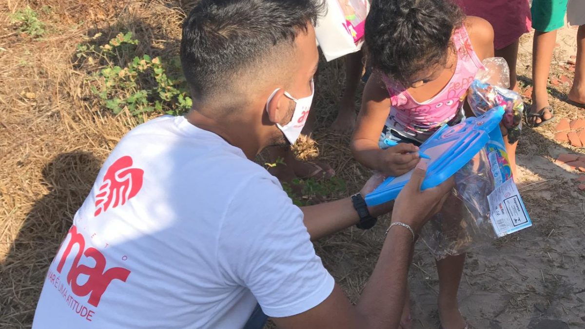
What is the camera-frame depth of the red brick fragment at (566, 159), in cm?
345.7
